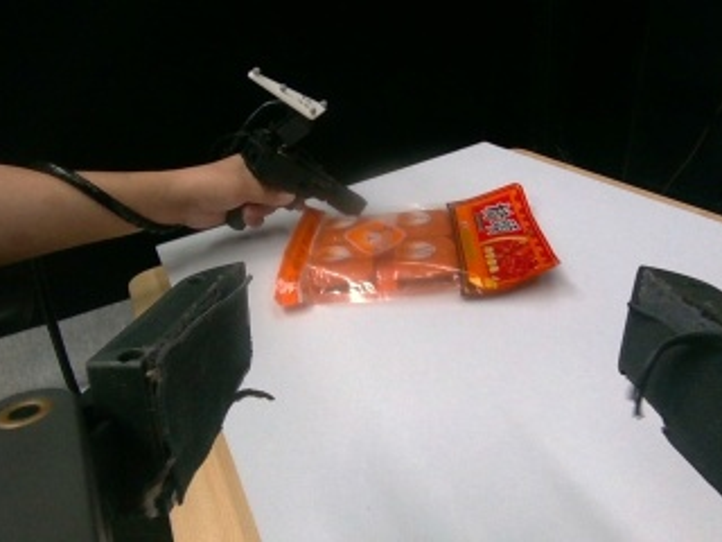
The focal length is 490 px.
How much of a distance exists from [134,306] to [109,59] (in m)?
0.79

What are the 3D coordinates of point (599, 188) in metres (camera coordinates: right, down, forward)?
(0.284, -0.098, 0.568)

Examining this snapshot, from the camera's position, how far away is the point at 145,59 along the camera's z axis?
1.09m

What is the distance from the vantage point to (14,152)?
3.558 ft

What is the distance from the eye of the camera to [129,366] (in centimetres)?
6.4

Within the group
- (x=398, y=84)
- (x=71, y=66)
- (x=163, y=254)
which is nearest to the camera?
(x=163, y=254)

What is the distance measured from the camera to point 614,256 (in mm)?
449

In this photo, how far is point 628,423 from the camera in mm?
295

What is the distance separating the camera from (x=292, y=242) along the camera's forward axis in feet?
1.71

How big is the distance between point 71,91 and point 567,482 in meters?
1.20

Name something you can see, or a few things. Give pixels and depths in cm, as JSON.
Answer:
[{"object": "bag", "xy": [407, 242], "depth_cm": 49.2}]

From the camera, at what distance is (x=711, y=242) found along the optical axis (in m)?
0.44

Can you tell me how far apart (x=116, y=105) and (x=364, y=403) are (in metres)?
1.05

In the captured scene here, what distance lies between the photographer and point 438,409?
328 millimetres

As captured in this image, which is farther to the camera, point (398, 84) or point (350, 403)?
point (398, 84)

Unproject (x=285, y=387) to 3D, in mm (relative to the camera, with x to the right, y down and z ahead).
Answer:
(-56, 87, 370)

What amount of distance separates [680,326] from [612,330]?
32.2cm

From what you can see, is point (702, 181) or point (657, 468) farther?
point (702, 181)
